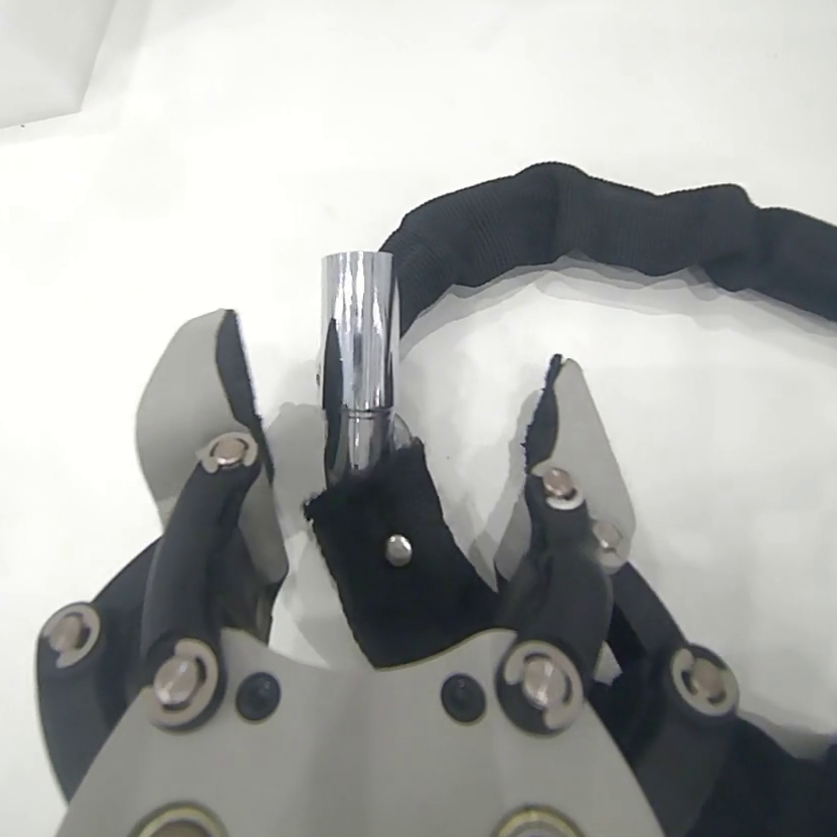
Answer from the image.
Question: how long is the thing, the chrome cylinder
A) 46 millimetres B) 116 millimetres C) 73 millimetres D) 29 millimetres
Answer: A

Question: The chrome cylinder width? Answer in mm. A rough figure will do.
Answer: 17 millimetres.

